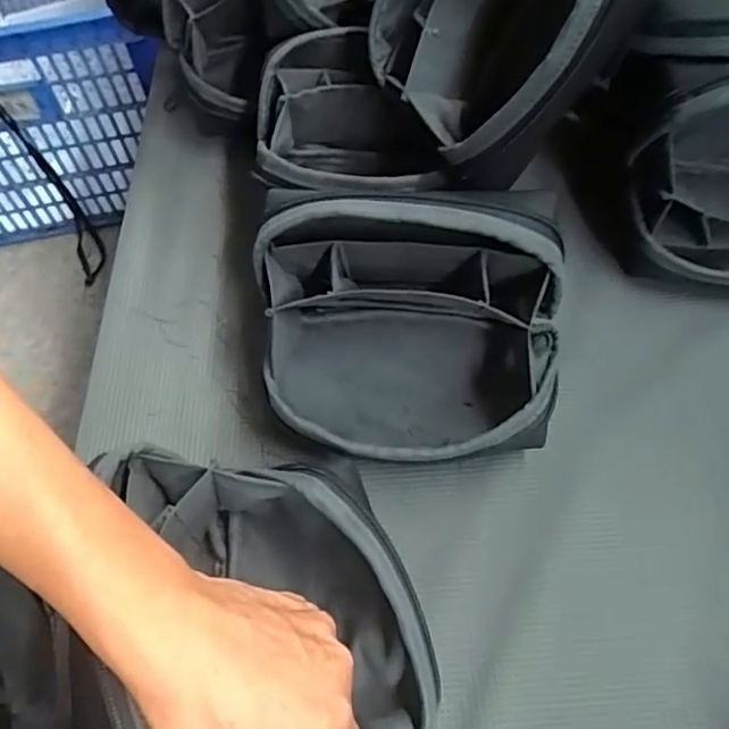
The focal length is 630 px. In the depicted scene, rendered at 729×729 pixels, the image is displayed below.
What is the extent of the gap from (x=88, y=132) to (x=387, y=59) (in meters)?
1.316

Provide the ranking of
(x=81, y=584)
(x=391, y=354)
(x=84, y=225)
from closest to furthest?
(x=81, y=584), (x=391, y=354), (x=84, y=225)

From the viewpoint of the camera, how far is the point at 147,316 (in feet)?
1.445

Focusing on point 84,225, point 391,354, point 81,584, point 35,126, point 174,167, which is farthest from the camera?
point 84,225

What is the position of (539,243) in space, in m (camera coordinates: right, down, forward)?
(0.087, -0.060, 0.315)

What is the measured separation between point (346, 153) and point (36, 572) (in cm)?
33.9

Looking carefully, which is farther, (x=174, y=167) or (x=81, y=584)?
(x=174, y=167)

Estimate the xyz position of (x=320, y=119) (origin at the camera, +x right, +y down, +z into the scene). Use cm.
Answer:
(-3.0, -16.9, 43.7)

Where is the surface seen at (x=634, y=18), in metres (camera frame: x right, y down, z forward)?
(0.130, -0.167, 0.306)

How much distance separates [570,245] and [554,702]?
0.280 meters

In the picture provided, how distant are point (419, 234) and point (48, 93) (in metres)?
1.378

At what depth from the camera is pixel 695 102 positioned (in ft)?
1.133

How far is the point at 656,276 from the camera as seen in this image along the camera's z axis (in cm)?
42.1

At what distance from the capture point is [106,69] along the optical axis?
1375 millimetres

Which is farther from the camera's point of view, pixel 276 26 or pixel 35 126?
pixel 35 126

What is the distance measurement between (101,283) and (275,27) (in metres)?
1.298

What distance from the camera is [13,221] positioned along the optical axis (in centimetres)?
163.9

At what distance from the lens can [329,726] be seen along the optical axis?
23.1cm

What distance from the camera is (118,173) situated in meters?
1.567

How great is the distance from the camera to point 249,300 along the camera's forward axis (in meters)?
0.437

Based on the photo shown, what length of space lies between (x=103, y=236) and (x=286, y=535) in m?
1.590

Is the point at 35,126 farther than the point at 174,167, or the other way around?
the point at 35,126

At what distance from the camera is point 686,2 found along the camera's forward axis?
1.074ft
